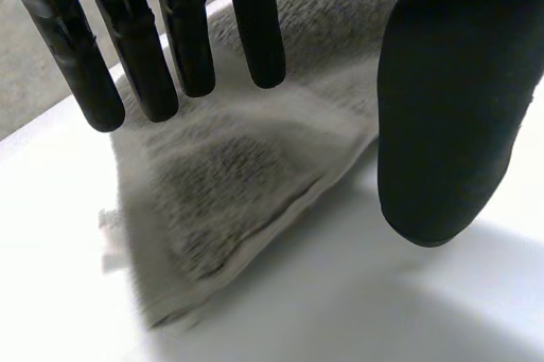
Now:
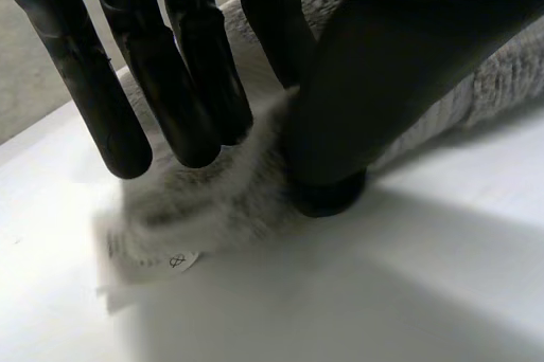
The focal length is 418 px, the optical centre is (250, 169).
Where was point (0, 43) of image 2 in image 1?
[8, 38]
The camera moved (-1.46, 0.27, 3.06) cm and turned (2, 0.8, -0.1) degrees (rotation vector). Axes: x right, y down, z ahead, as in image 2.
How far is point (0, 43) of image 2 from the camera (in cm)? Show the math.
Match in image 1: (8, 38)
Lens distortion: small
Without the rotation = (8, 38) rotated by (-2, -0.8, 0.1) degrees = (3, 52)
Parallax in y = 52 - 43 = 9 px, too small to triangulate
Depth by eye ≈ 51.6 cm
